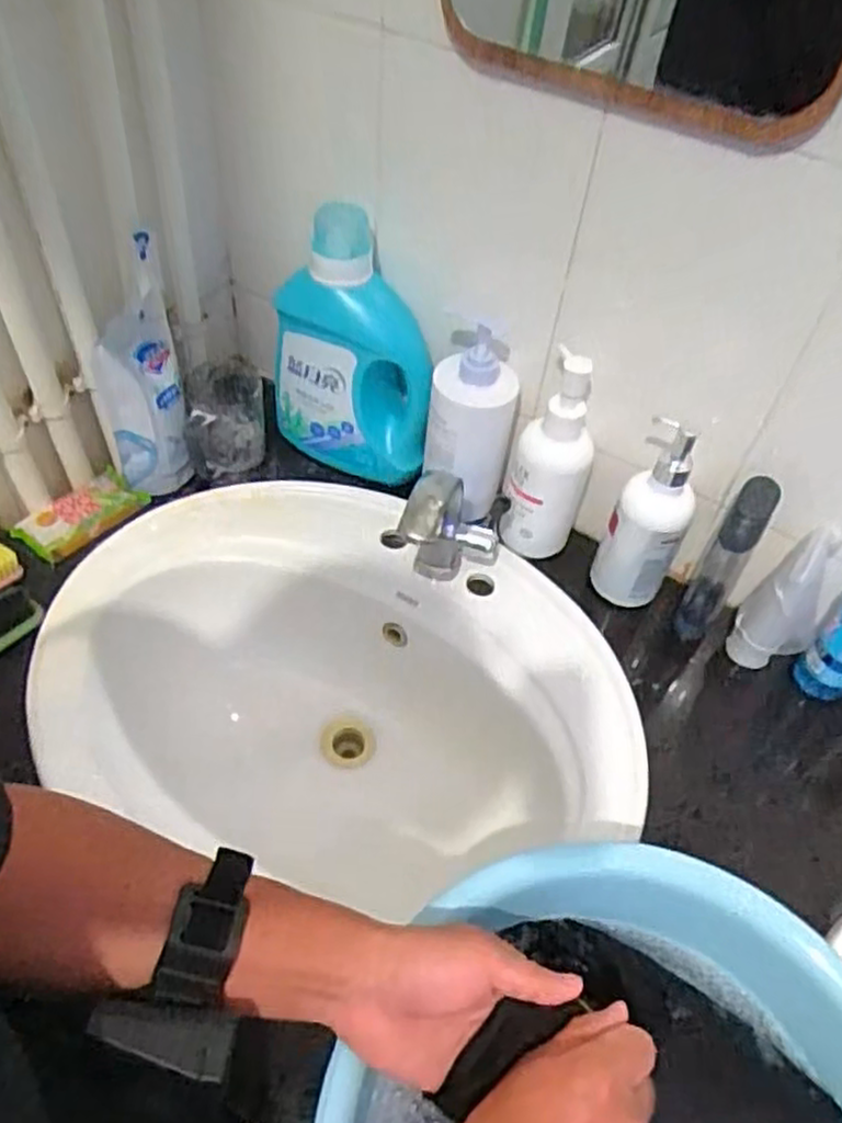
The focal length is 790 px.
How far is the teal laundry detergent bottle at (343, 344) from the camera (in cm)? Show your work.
Edges: (354, 203), (352, 477)
Real size ~ 28.0 cm
Size in pixels = sqrt((354 - 352)**2 + (477 - 203)**2) = 274 px
Distance from the camera = focal length * real size / size in pixels = 790 * 28.0 / 274 = 80.7 cm
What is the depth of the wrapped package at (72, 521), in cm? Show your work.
Edges: (28, 547), (131, 489)
Real size ~ 12.0 cm
Size in pixels = sqrt((131 - 28)**2 + (547 - 489)**2) = 118 px
Distance from the camera = focal length * real size / size in pixels = 790 * 12.0 / 118 = 80.3 cm
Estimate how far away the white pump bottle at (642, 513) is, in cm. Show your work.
Edges: (690, 431), (612, 605)
Real size ~ 17.8 cm
Size in pixels = sqrt((690 - 612)**2 + (605 - 431)**2) = 191 px
Distance from the camera = focal length * real size / size in pixels = 790 * 17.8 / 191 = 73.6 cm
